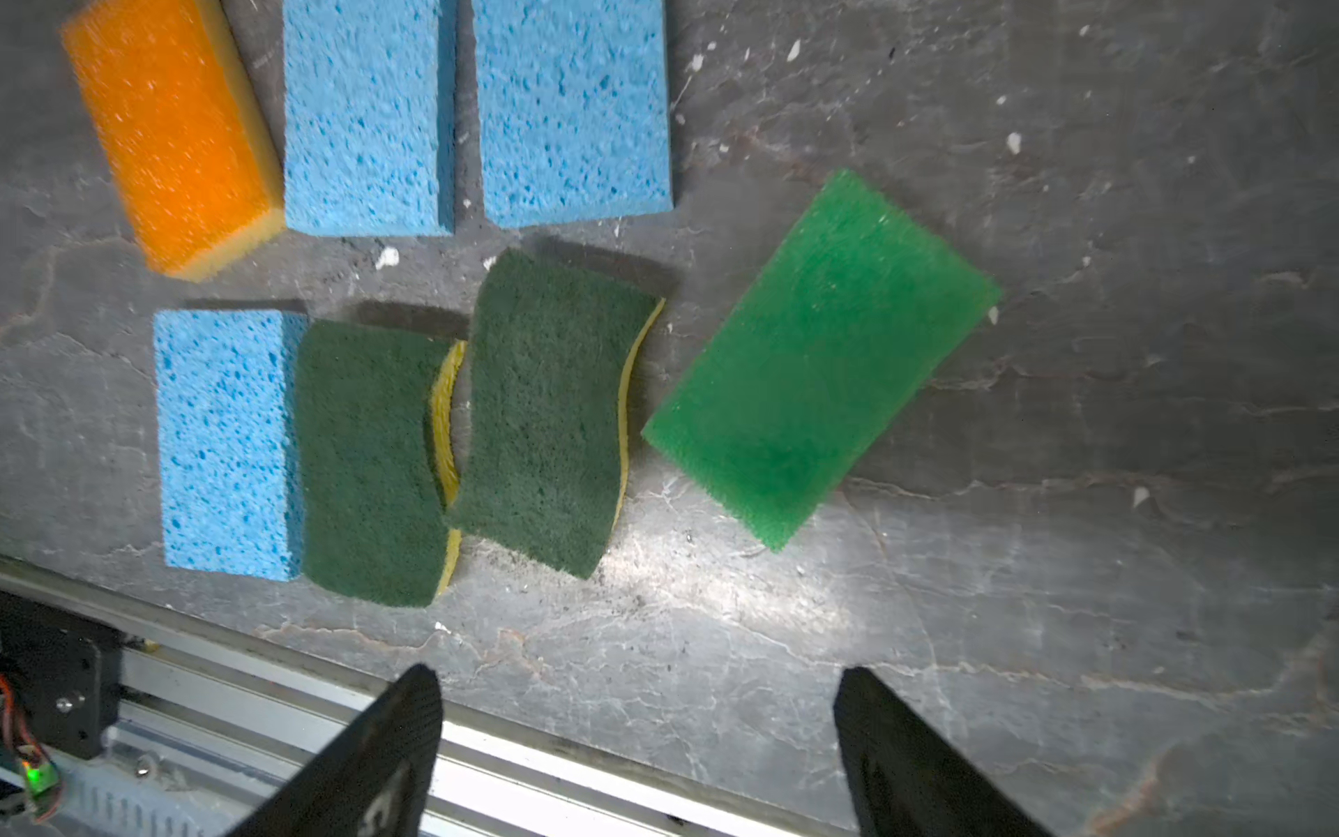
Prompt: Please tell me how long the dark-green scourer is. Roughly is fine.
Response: 11 cm

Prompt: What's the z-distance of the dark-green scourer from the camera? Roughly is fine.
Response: 18 cm

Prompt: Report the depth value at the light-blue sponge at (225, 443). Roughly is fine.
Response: 23 cm

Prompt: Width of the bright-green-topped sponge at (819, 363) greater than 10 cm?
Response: No

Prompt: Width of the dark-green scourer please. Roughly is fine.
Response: 7 cm

